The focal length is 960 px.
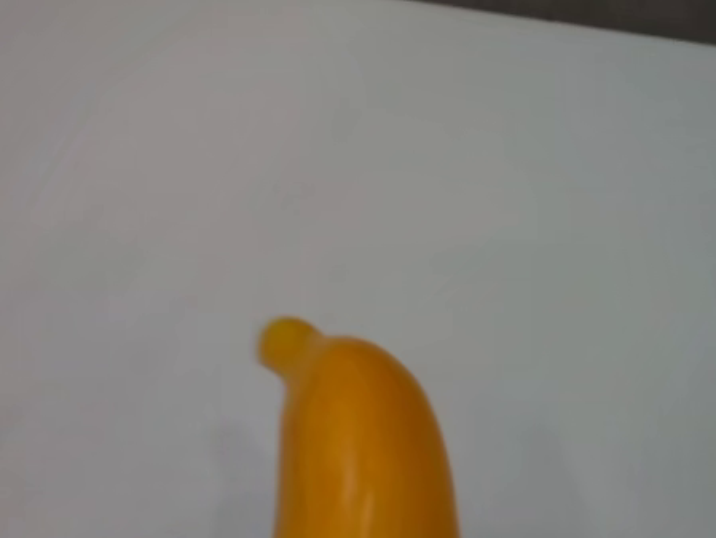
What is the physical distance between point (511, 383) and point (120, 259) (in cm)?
17.3

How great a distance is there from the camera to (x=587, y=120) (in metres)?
0.405

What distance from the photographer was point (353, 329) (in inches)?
13.99

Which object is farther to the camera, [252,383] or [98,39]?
[98,39]

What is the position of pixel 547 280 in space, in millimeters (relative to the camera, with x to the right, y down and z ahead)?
(70, 4, 353)

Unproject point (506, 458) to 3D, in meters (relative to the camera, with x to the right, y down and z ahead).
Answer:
(0.048, 0.061, 0.308)

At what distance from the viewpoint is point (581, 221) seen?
1.211 ft

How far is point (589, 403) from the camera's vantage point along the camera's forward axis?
0.316 metres

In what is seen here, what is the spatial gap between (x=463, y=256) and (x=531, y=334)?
4.7cm

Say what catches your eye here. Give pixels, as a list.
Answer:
- banana [362,510]

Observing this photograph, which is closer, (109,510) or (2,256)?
(109,510)

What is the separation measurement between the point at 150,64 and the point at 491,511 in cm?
30.0

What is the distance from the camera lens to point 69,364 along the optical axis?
0.371 m

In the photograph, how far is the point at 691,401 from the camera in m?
0.309

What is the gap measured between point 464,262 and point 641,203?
7.3 centimetres

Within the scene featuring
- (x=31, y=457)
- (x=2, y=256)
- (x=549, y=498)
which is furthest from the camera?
(x=2, y=256)

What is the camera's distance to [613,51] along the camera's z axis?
0.431 m

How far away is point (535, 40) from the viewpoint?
17.58 inches
